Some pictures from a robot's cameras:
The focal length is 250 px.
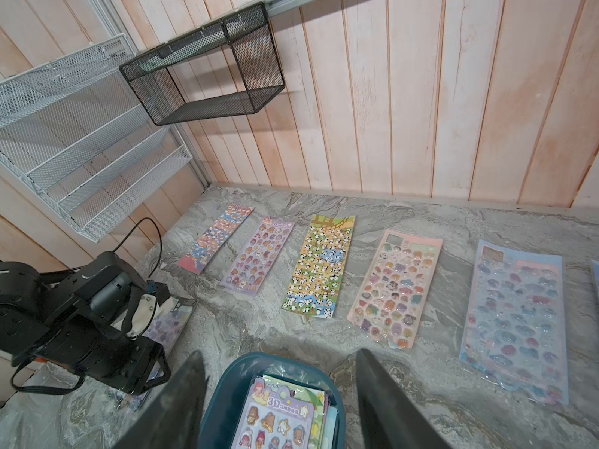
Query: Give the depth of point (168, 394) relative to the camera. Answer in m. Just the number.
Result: 0.064
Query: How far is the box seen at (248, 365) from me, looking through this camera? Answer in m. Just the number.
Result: 0.349
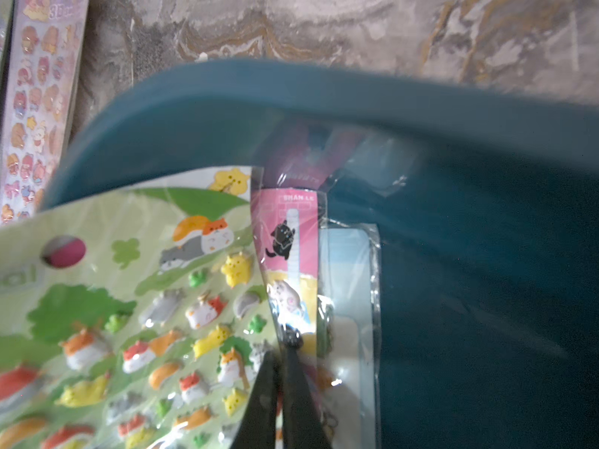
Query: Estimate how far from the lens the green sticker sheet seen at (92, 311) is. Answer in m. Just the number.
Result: 0.066
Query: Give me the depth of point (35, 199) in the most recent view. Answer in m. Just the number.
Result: 0.176
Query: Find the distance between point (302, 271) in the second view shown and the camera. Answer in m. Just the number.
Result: 0.087
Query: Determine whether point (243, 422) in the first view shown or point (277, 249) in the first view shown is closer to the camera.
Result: point (243, 422) in the first view shown
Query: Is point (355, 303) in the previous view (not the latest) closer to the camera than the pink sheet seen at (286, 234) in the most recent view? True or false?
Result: False
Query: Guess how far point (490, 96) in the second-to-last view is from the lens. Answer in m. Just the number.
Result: 0.412
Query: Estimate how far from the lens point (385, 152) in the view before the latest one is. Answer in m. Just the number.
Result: 0.551
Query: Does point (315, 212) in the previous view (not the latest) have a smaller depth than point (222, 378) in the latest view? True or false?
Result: False
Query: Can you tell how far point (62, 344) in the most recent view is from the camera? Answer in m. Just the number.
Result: 0.064
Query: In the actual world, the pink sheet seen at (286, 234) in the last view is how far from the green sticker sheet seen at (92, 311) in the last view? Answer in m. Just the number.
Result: 0.060
